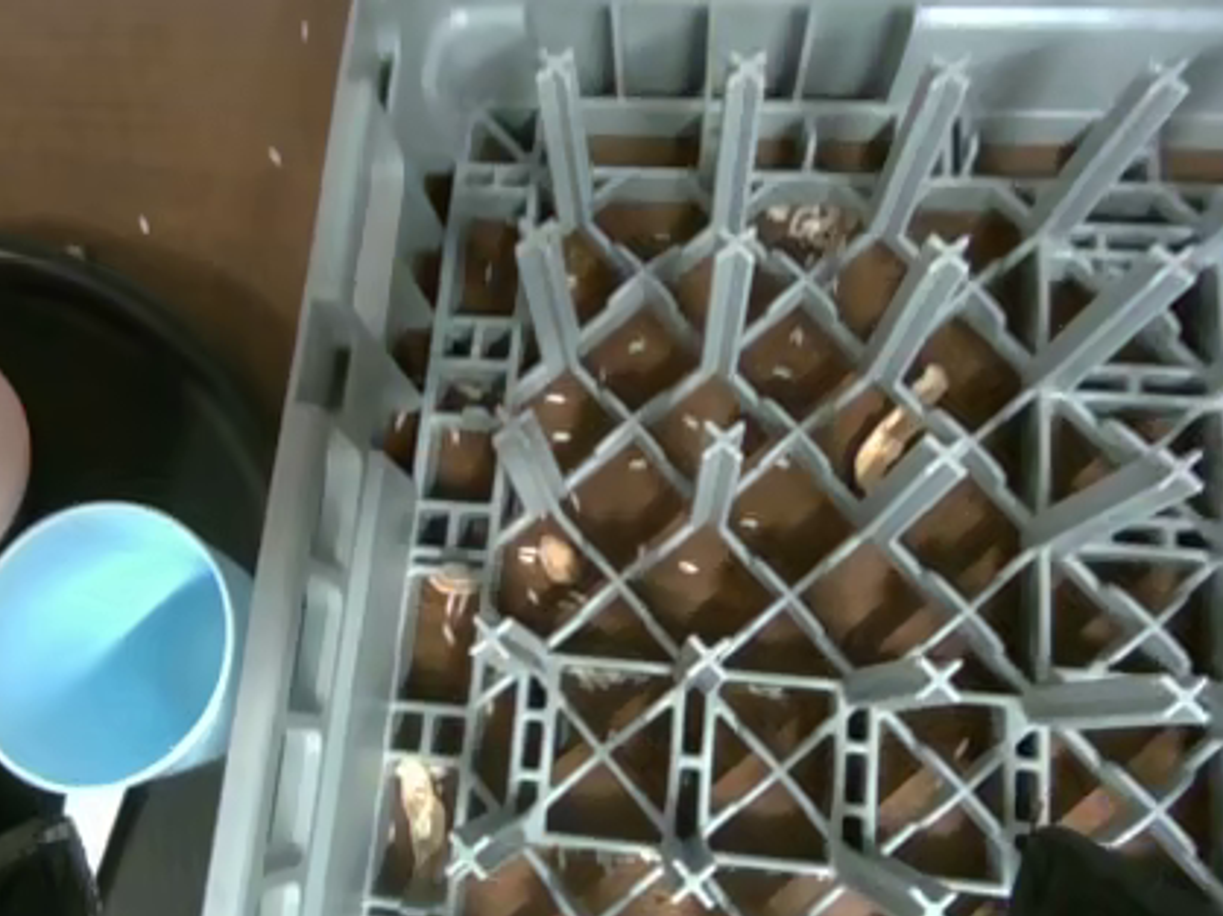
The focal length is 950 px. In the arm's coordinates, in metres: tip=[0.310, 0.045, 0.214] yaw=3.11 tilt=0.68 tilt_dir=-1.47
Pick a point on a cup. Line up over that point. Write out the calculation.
Cup: pixel (95, 645)
Spot straight below the gripper: (613, 799)
Offset right in the picture ≈ -0.166 m
Offset up in the picture ≈ 0.047 m
Picture right, in the arm's axes = (cos(yaw), sin(yaw)) = (cos(3.11), sin(3.11)) = (-1.000, 0.032)
Picture up, in the arm's axes = (-sin(yaw), cos(yaw)) = (-0.032, -1.000)
Move = offset right × picture right + offset up × picture up = -0.166 × (-1.000, 0.032) + 0.047 × (-0.032, -1.000) = (0.164, -0.052) m
Target = tip + move = (0.310, 0.045) + (0.164, -0.052) = (0.474, -0.007) m
Distance to move = √(0.164² + (-0.052)²) = 0.172 m
Already lined up (within 0.02 m)? 0.172 ≥ 0.02, so no
